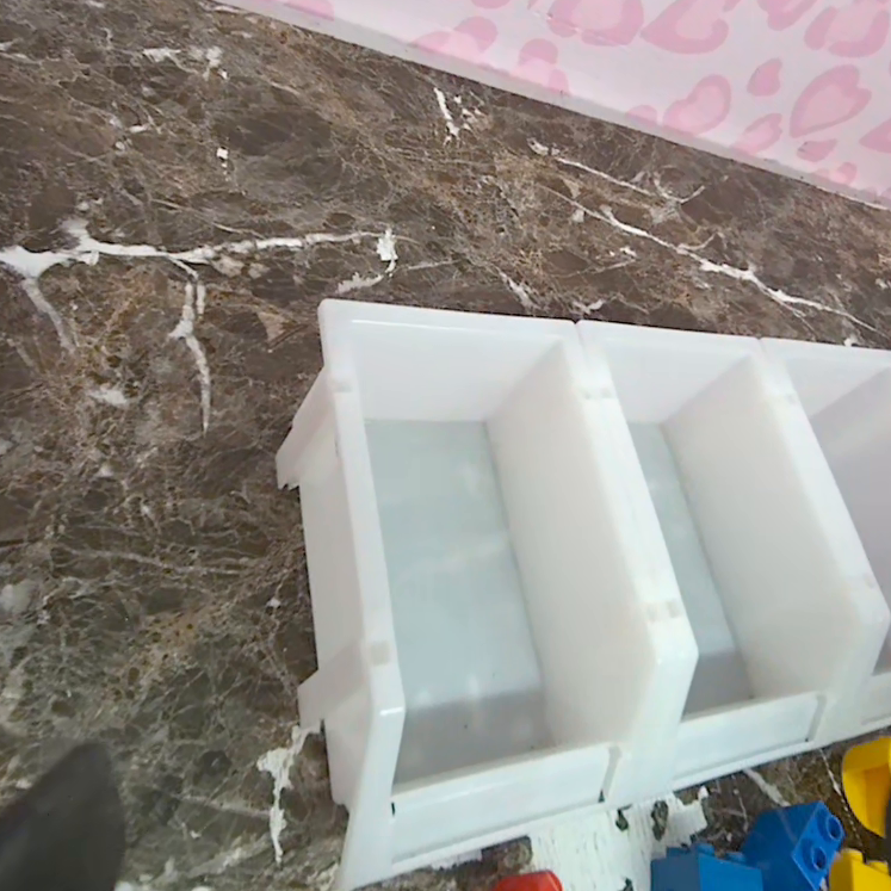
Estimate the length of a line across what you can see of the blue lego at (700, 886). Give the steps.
True size ≈ 4.5 cm
Endpoints: (651, 884), (764, 889)
Size in the image = √((764 − 651)² + (889 − 884)²) = 113 px
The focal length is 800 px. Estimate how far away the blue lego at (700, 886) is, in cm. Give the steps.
Distance from the camera = focal length × true size / size in the image = 800 × 4.5 / 113 = 31.9 cm
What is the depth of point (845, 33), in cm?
64.6
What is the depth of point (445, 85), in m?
0.546
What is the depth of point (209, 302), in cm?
37.3
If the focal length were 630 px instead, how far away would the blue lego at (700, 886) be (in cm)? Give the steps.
Distance from the camera = focal length × true size / size in the image = 630 × 4.5 / 113 = 25.1 cm
